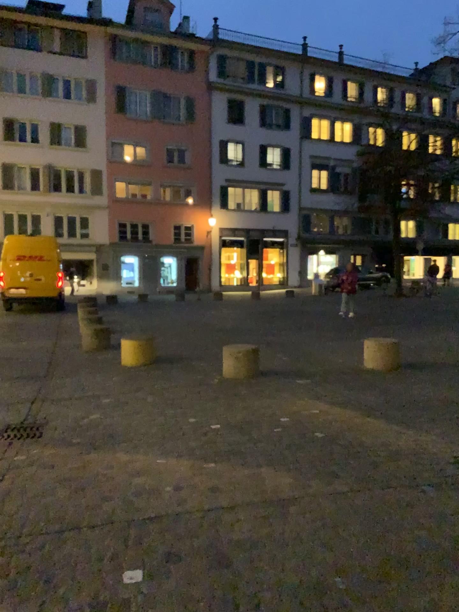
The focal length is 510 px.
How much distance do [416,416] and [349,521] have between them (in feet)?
7.91

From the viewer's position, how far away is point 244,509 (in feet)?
9.62

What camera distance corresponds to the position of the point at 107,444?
411 cm

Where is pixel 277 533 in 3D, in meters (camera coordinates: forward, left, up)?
(2.65, -0.25, -1.22)

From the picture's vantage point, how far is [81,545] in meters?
2.57

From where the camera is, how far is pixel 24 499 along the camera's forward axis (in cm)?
314

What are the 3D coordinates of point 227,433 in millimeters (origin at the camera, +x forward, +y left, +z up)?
(4328, 12, -1132)

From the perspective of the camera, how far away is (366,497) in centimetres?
308

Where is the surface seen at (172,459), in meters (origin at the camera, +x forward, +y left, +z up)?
(3.76, 0.42, -1.18)

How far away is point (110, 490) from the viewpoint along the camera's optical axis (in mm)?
3238

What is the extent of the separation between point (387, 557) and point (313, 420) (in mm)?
2225

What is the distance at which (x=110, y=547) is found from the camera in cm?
254

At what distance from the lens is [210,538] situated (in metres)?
2.61

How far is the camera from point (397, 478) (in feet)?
11.1
